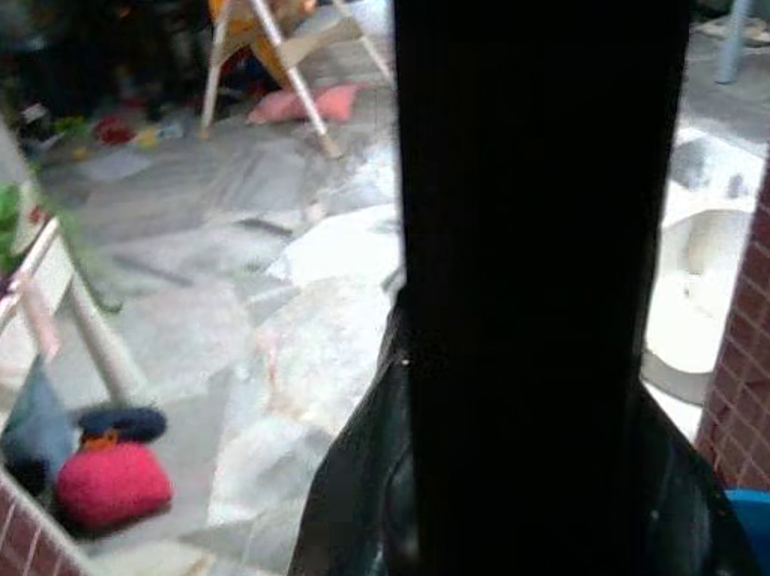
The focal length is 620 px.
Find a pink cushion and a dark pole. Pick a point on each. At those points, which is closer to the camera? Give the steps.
Pink cushion: pixel (110, 486), depth ≈ 96.3 cm
Dark pole: pixel (541, 66), depth ≈ 5.3 cm
Depths: 5.3 < 96.3
Closer to the camera: dark pole
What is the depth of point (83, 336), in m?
1.041
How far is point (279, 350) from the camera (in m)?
1.281
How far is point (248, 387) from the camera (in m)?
1.201
